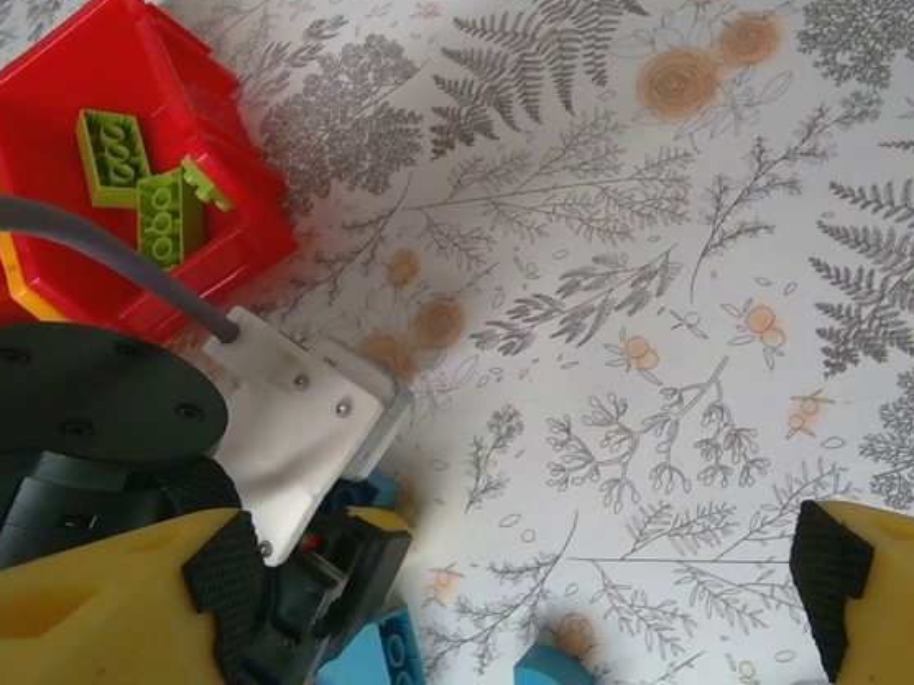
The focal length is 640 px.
Estimate the lime green brick at (112, 151)'s real width, not how big it looks in the image. Tell me briefly.
Answer: 1.5 inches
From where this photo was taken, how far away is the lime green brick at (112, 151)? Tell me briefly.
Answer: About 16.0 inches from the camera.
Along the viewing direction, how far away is the red container at (120, 56)? Answer in a sentence.
Answer: The camera is 15.2 inches from the red container at (120, 56).
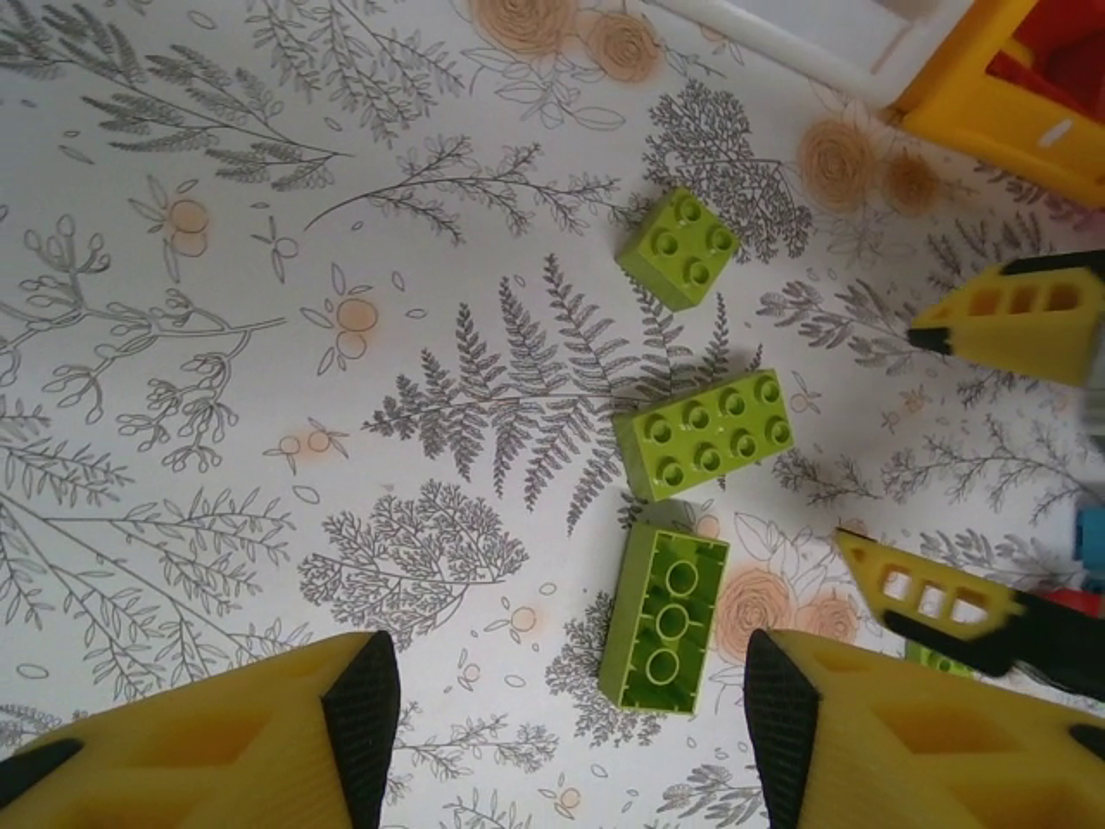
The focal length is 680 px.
Estimate the green brick at (653, 657)'s real width, not how big it looks in the image. Tell me briefly.
Answer: 1.4 inches
From where this photo was taken, how far away is the green brick at (653, 657)? Tell me briefly.
Answer: About 9.7 inches from the camera.
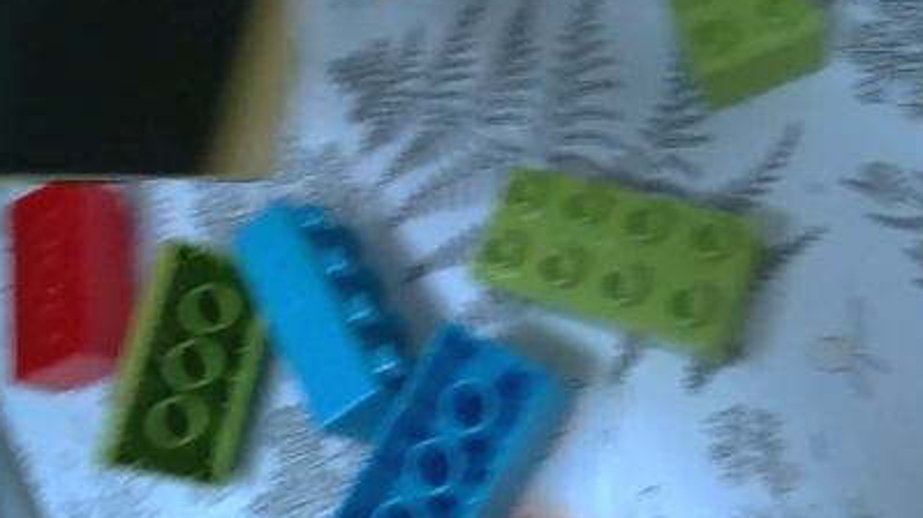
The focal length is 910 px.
Estimate the green block at (653, 264)'s real width, not how big it looks in the image. Tell me briefly.
Answer: 1.3 inches
From where this photo was taken, how far away is the blue brick at (475, 422)? Tell me briefly.
Answer: About 8.5 inches from the camera.
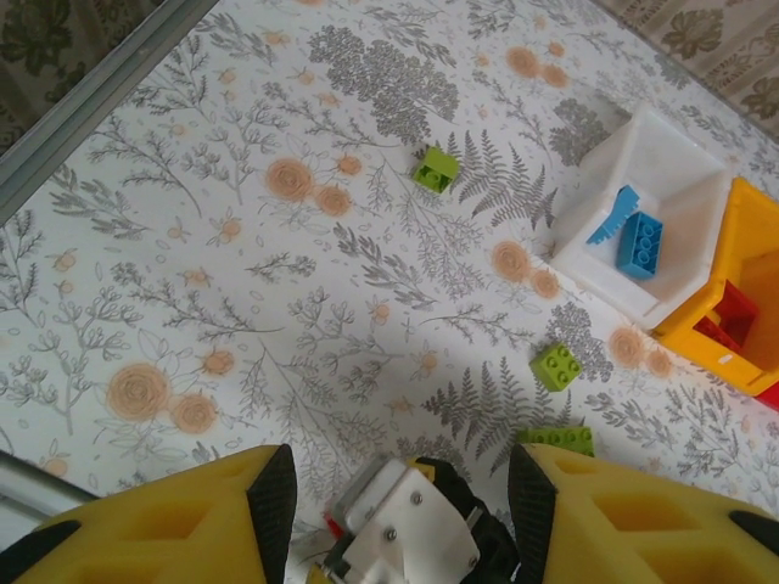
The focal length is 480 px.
Estimate the white rectangular plastic bin's real width, not how big it looks in the image. Tell me briefly.
Answer: 5.9 inches
From where this photo was taken, how far away is the blue lego at (642, 234)? Tell me briefly.
Answer: About 19.0 inches from the camera.
